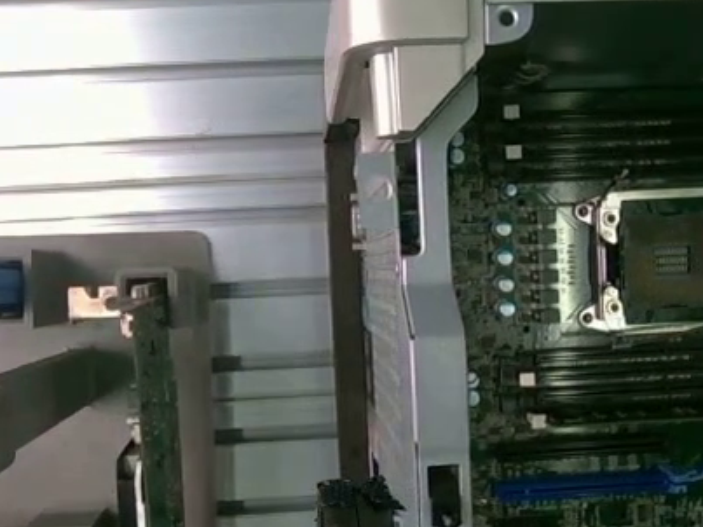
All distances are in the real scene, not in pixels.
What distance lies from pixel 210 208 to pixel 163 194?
0.03m

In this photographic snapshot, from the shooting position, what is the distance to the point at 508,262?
35.6 centimetres

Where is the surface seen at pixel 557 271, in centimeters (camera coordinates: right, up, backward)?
(10.7, -0.4, -36.3)

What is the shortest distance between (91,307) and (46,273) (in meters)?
0.11

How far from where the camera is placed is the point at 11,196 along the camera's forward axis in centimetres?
36.5

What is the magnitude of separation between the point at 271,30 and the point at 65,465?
25.9 cm

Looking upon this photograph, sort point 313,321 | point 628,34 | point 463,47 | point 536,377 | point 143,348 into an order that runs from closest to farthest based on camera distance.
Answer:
point 463,47 → point 628,34 → point 143,348 → point 536,377 → point 313,321

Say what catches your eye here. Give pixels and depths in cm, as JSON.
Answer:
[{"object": "gpu", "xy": [154, 431], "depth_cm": 29.9}, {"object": "empty processor socket", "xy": [665, 259], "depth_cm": 36.7}, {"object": "motherboard", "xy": [674, 444], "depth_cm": 36.7}]

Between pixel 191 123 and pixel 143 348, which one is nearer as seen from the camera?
pixel 143 348

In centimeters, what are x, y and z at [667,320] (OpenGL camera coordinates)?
(16.7, -3.0, -36.7)

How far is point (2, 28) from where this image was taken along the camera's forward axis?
366 millimetres

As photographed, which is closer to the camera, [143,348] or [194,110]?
[143,348]

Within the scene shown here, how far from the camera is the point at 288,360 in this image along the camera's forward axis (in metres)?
0.37

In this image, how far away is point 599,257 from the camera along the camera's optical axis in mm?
361

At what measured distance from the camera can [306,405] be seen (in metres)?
0.37

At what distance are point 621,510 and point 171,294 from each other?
262 mm

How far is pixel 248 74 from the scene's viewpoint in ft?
1.23

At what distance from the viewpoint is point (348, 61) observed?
0.740 ft
